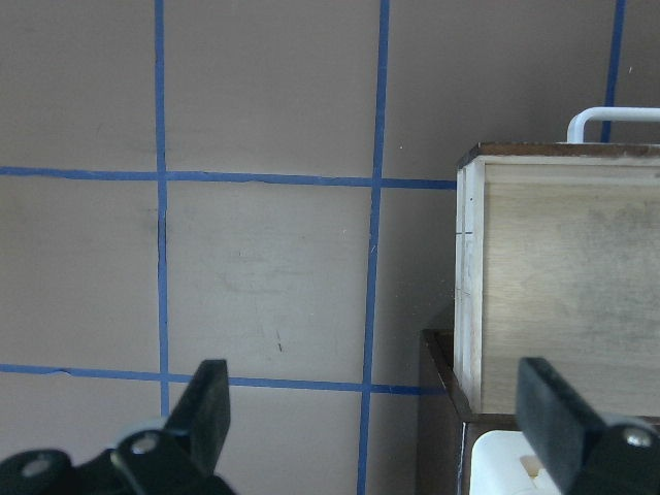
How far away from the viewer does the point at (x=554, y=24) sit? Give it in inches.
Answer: It's 19.5 inches away.
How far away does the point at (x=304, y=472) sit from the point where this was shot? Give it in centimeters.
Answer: Roughly 56.8 centimeters from the viewpoint.
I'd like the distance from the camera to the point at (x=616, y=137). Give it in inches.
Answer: I'd estimate 20.1 inches.
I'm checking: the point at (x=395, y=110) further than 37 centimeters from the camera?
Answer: Yep.
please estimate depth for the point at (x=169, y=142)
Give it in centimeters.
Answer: The point at (x=169, y=142) sits about 52.6 centimeters away.
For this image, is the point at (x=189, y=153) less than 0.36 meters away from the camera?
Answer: Nope.
